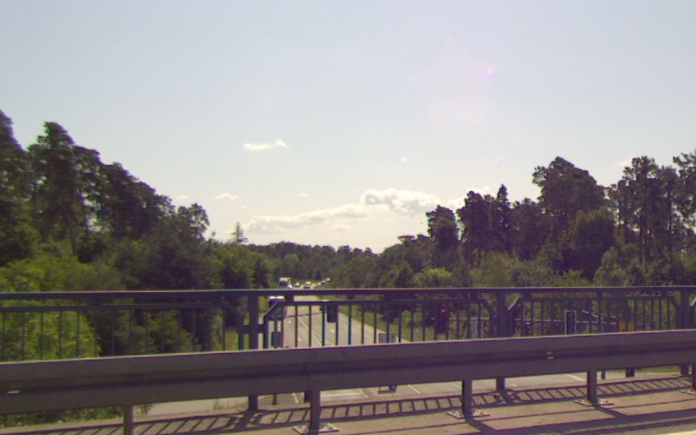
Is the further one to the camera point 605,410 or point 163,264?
point 163,264

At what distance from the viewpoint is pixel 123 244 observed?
84.2 meters

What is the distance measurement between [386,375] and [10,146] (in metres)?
78.2

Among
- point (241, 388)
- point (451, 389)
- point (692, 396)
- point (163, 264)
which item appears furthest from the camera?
point (163, 264)

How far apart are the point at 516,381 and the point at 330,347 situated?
284 cm

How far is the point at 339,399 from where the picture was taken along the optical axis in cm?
752

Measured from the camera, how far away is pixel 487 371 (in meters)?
6.49

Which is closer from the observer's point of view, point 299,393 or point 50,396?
point 50,396

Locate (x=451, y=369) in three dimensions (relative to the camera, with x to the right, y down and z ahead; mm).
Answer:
(840, 1177, 6410)

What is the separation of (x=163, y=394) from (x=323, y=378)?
1.10 metres

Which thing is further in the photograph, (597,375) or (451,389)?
(597,375)

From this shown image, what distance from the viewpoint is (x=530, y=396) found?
23.9 ft

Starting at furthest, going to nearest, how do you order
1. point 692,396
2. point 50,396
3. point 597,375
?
point 597,375
point 692,396
point 50,396

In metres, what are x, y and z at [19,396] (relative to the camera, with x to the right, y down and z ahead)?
(-1.98, 1.08, 5.46)

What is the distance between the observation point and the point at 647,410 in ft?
22.0

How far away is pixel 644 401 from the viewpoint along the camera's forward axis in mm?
6969

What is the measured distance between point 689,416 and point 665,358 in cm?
69

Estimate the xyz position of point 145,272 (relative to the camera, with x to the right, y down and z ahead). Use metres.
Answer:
(-18.15, 5.03, 79.71)

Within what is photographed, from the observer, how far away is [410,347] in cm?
628

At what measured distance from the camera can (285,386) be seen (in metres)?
6.01

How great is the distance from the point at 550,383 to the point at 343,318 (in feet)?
7.57

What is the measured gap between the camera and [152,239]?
269 feet

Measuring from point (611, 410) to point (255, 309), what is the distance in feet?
10.5
